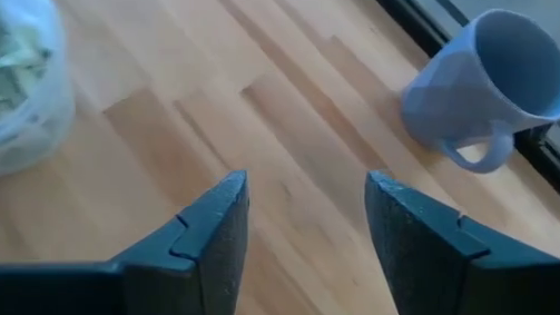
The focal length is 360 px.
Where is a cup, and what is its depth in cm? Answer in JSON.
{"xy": [492, 88], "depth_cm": 22.8}
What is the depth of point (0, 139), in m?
0.161
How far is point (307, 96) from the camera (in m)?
0.304
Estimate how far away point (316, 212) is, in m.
0.268
